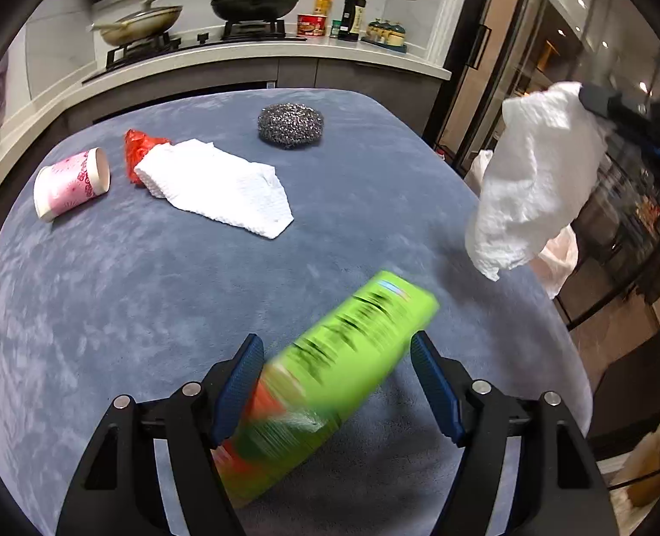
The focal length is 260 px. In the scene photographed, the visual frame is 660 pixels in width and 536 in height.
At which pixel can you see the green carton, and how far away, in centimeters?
(330, 386), 10.2 centimeters

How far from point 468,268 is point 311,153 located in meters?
0.204

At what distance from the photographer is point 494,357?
6.52 inches

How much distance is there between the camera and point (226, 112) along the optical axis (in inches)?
12.93

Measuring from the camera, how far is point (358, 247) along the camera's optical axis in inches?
8.03

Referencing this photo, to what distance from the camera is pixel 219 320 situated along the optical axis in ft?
0.496

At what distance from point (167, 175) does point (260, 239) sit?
10.8 cm

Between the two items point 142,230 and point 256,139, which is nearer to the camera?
point 142,230

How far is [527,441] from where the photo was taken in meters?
0.052

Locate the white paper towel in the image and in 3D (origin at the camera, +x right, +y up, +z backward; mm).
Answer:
(219,191), at (-95, 65, -206)

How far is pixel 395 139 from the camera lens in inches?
13.44

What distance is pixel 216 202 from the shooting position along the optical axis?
20.1 centimetres

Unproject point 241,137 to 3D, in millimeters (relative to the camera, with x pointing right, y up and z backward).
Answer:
(-109, 159, -281)

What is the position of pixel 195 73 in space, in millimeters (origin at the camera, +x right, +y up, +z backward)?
(-373, 532, -504)

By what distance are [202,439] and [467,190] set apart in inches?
13.96

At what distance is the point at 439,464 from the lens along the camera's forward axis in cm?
11.6

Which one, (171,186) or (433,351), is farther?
(171,186)

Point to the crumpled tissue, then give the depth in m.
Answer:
[536,176], 0.107 m

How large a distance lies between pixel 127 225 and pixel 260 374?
18.6cm

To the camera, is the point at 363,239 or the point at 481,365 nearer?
the point at 481,365
